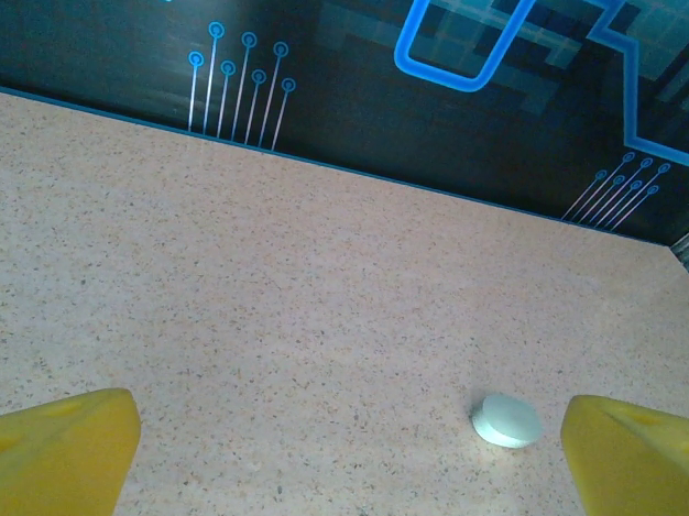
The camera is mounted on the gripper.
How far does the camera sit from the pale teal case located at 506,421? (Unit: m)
Depth: 0.375m.
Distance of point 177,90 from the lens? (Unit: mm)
Roughly 527mm.
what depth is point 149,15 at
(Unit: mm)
It's roughly 464mm from the lens.
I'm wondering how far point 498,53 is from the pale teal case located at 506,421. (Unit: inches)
roughly 16.7in
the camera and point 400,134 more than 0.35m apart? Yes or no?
yes
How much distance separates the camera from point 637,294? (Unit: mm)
Looks like 633mm.
